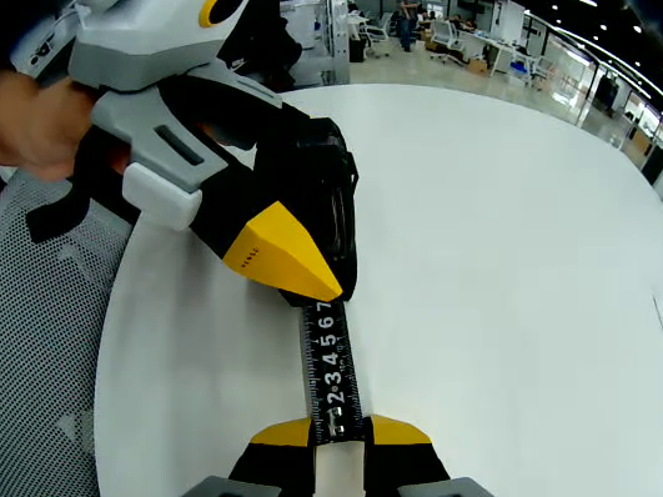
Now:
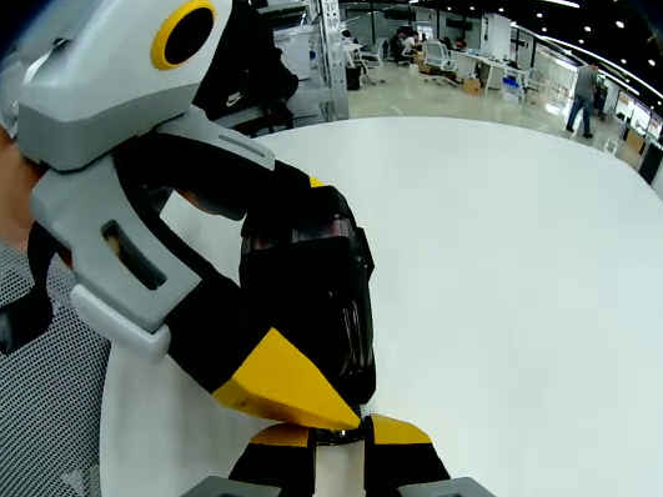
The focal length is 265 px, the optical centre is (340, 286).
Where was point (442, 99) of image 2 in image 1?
[446, 76]
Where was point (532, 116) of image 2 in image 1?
[537, 103]
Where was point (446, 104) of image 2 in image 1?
[450, 82]
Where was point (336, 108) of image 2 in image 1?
[338, 77]
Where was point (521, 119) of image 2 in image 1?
[525, 103]
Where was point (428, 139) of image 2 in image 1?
[423, 105]
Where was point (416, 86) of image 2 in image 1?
[421, 62]
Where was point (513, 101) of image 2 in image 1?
[519, 86]
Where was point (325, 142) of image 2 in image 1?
[326, 103]
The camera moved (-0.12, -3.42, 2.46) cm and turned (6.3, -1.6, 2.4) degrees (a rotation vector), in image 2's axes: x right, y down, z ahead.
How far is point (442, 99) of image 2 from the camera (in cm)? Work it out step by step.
Match in image 1: (446, 76)
Lens distortion: too large to triangulate
Depth ≈ 243.4 cm
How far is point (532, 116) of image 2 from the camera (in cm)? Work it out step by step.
Match in image 1: (537, 103)
Lens distortion: too large to triangulate
Depth ≈ 228.2 cm
